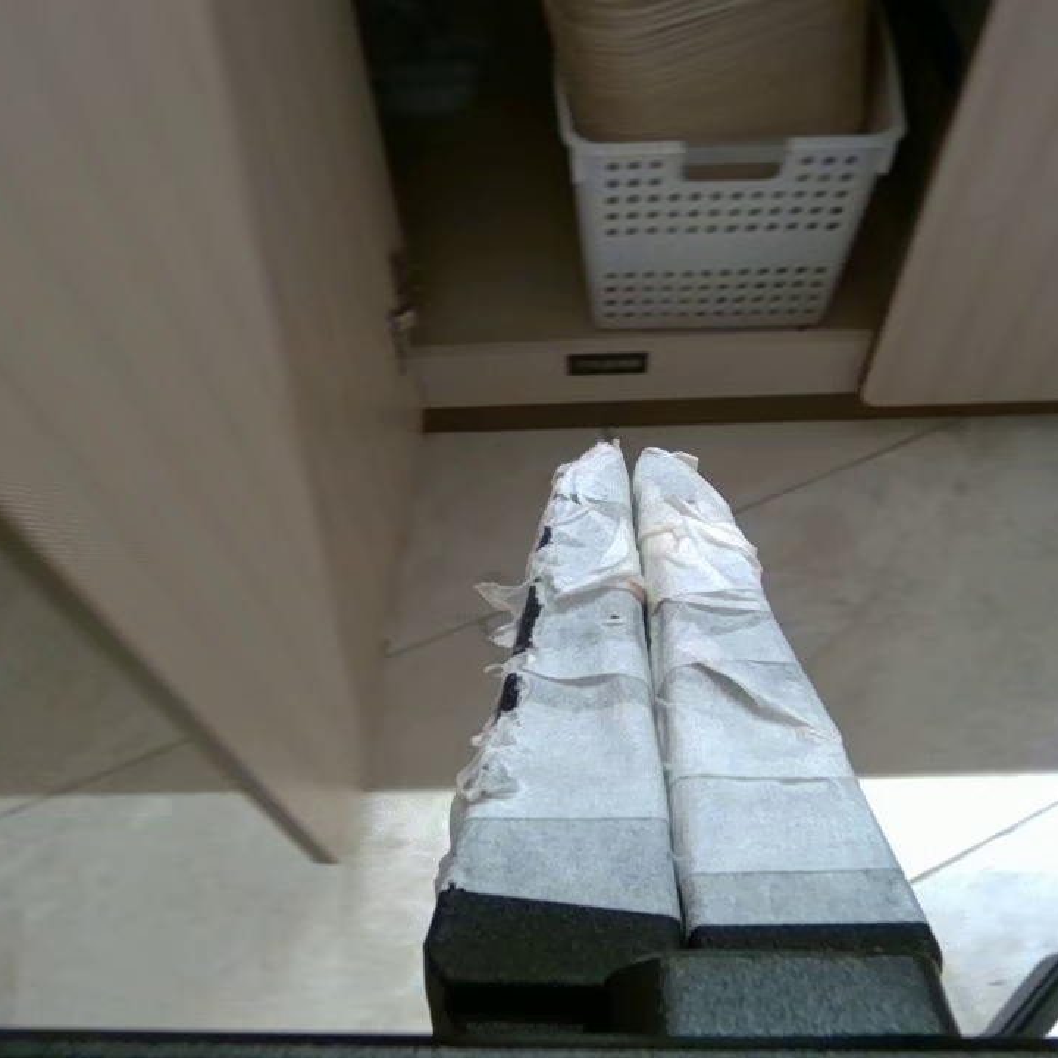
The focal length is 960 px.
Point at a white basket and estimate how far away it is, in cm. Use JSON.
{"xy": [714, 252], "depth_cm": 81.4}
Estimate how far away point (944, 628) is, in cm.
80.3
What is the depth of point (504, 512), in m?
0.887
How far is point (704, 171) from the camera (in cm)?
74.2
